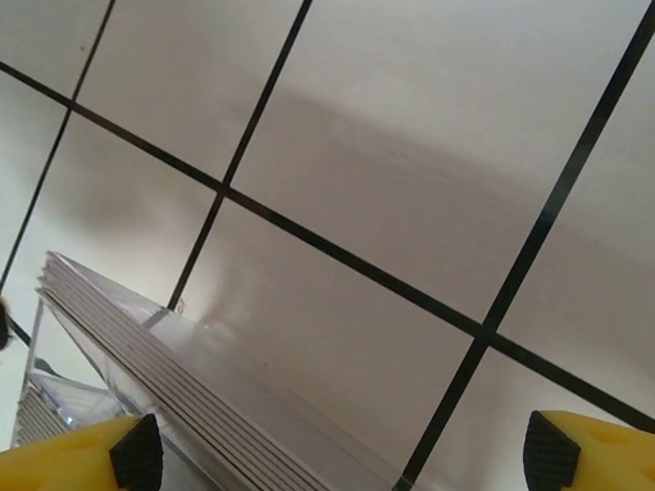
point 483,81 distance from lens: 5.4 inches
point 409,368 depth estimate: 5.5 inches
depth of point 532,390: 4.9 inches
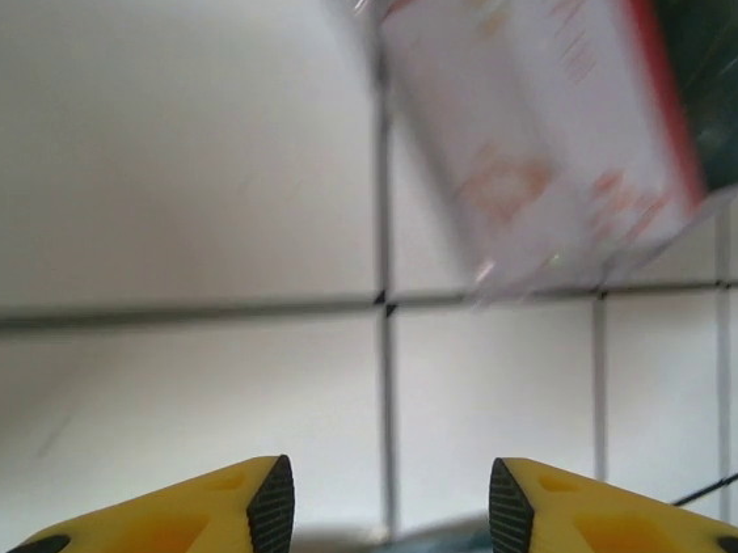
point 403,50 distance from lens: 5.4 inches
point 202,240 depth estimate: 5.0 inches
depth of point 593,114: 5.1 inches
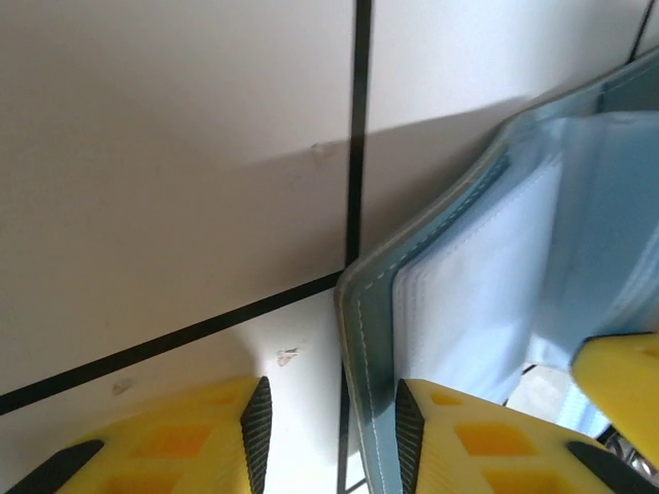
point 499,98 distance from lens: 3.8 inches
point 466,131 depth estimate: 3.7 inches
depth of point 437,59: 3.2 inches
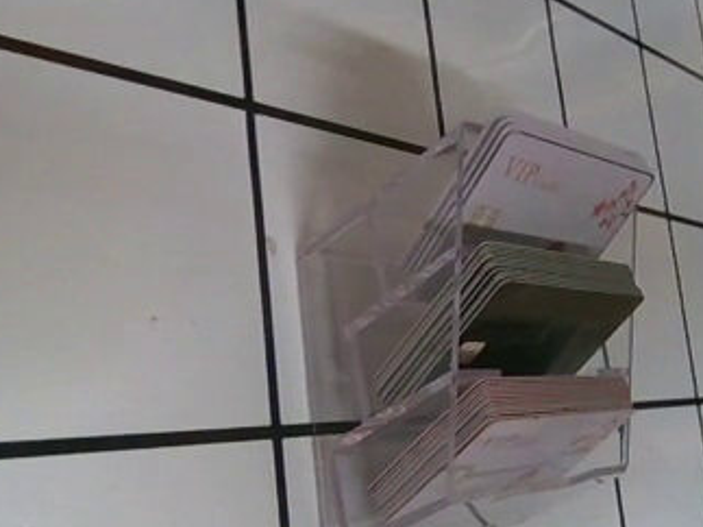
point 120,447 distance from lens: 8.2 inches
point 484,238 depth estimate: 10.1 inches
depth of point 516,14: 16.1 inches
